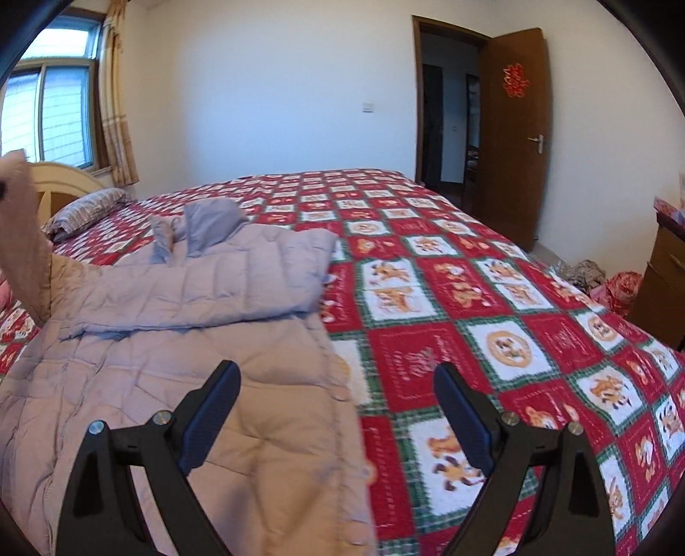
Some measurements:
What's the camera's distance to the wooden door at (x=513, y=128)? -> ~153.2 cm
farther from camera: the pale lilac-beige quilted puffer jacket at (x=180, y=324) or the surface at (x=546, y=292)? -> The surface at (x=546, y=292)
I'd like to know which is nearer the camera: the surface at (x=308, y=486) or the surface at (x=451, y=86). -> The surface at (x=308, y=486)
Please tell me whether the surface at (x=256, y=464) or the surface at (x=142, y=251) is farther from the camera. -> The surface at (x=142, y=251)
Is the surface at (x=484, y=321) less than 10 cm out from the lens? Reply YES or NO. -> NO
